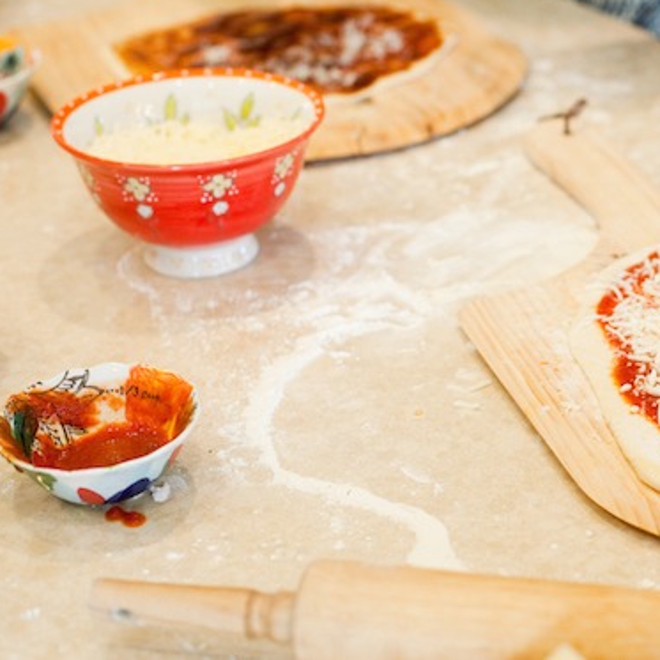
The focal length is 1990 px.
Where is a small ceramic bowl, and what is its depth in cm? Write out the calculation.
Location: (193, 158)
Opposite edges: (76, 165), (303, 154)
Size in pixels = sqrt((303 - 76)^2 + (165 - 154)^2) = 227 px
Actual size ≈ 13.8 cm
Distance = focal length * actual size / size in pixels = 1990 * 13.8 / 227 = 121.0 cm
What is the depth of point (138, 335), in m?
1.166
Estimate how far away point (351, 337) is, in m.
1.161
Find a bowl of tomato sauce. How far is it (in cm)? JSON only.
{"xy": [98, 430], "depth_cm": 102.2}
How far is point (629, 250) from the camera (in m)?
1.216
